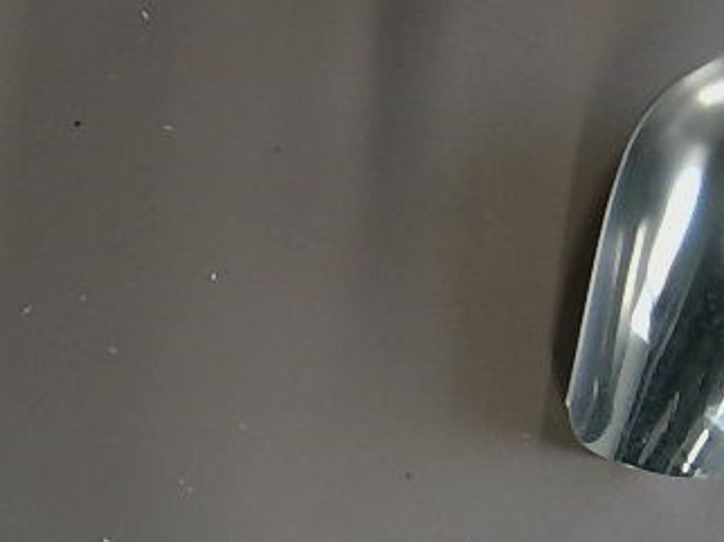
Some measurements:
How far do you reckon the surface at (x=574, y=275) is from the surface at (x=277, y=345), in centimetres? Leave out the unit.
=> 10.6
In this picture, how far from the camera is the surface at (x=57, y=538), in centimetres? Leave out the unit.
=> 34.7
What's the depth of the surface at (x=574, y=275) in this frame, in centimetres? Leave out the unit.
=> 36.7
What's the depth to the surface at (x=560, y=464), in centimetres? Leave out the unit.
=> 36.5
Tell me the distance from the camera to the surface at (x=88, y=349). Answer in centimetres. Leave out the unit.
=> 35.0
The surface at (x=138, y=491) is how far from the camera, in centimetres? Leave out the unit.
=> 35.0
